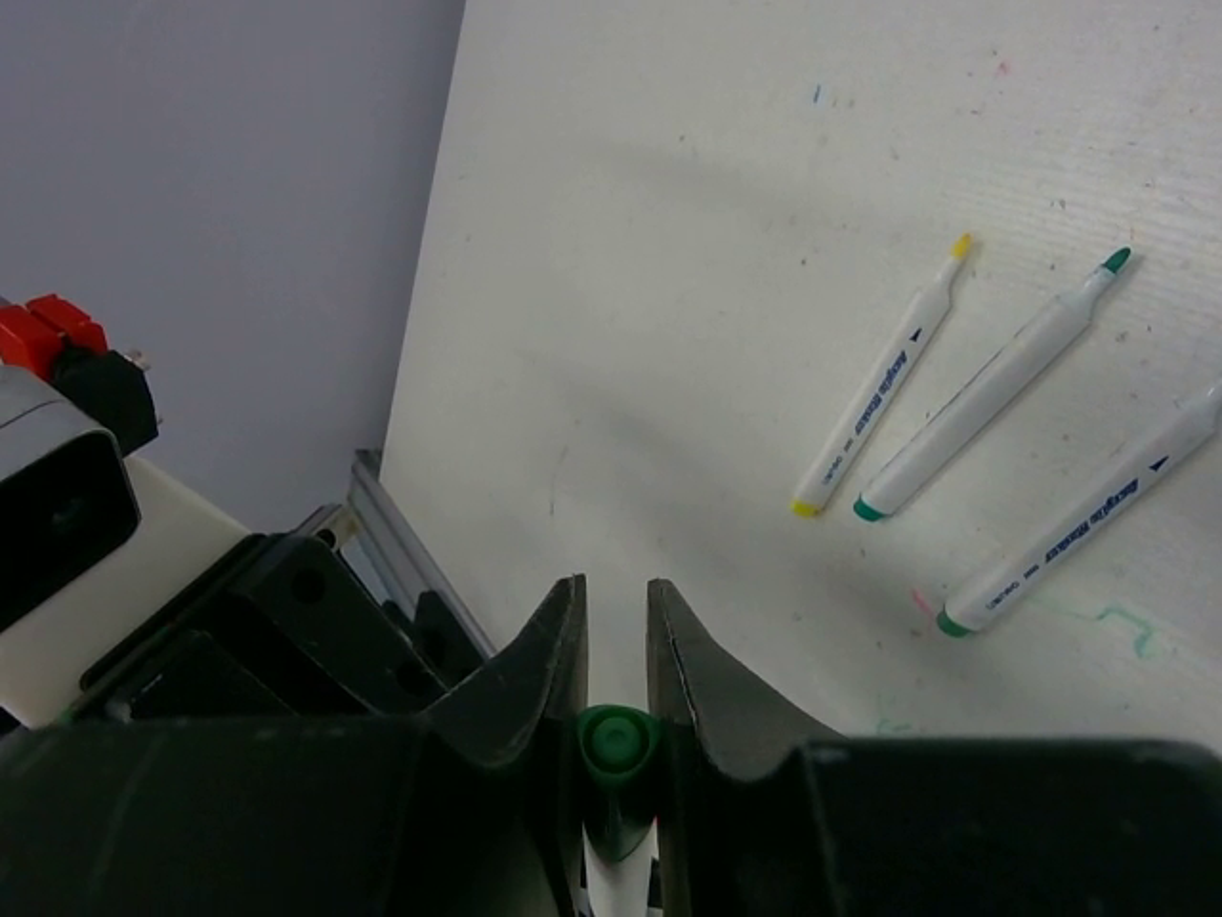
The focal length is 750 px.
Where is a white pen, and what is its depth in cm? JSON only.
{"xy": [1062, 319], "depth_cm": 21.1}
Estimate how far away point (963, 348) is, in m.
0.24
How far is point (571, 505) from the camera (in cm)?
42.2
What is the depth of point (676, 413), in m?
0.35
